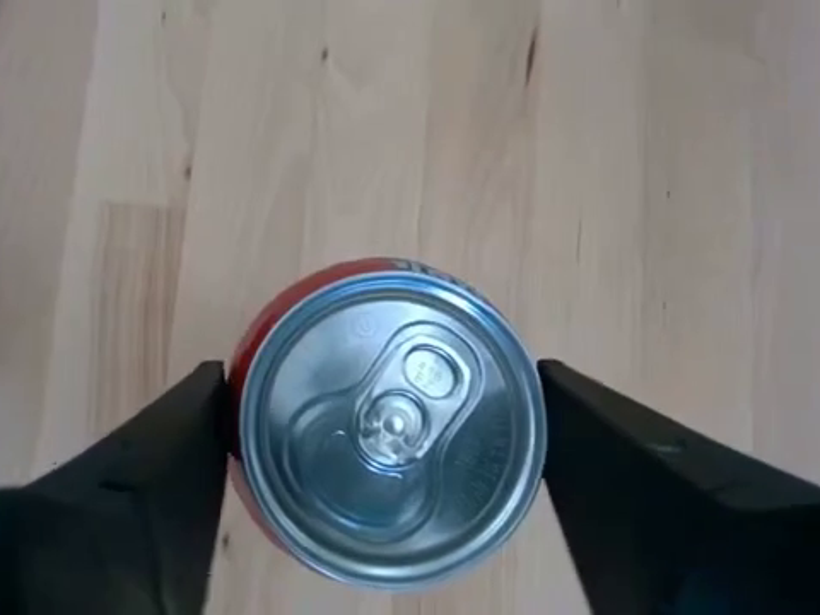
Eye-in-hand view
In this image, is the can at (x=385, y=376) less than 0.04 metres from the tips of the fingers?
Yes.
